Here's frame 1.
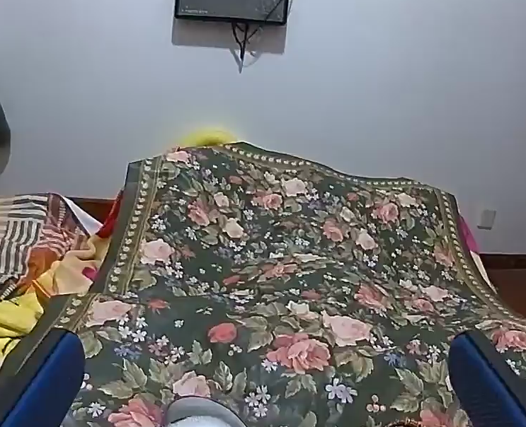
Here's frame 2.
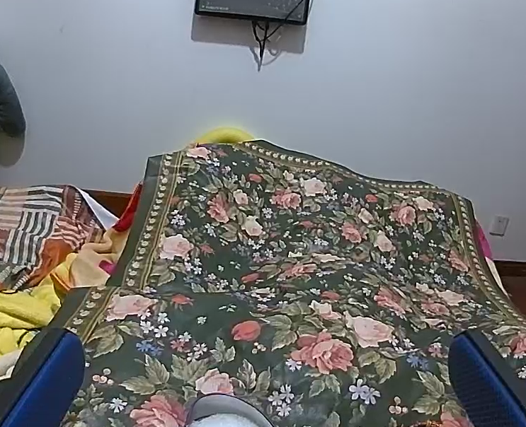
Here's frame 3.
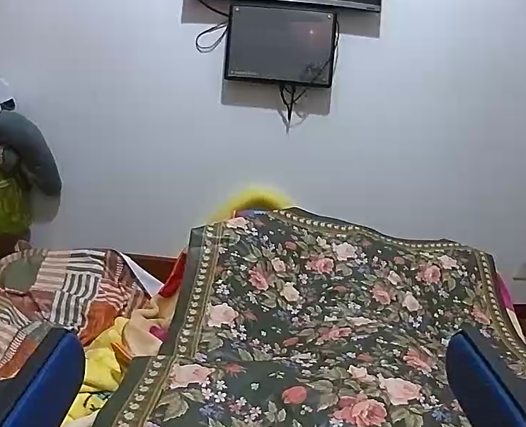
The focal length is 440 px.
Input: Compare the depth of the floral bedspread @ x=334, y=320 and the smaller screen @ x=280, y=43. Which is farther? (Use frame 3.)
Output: The smaller screen
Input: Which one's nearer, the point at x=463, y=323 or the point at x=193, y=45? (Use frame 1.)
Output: The point at x=463, y=323
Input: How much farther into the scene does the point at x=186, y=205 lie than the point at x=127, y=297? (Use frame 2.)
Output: 0.30 m
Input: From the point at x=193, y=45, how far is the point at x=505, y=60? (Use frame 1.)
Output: 1.31 m
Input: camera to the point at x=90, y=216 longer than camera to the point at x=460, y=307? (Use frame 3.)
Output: Yes
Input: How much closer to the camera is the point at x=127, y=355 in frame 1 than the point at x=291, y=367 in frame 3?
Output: 0.14 m
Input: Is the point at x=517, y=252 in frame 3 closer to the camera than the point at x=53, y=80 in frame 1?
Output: No
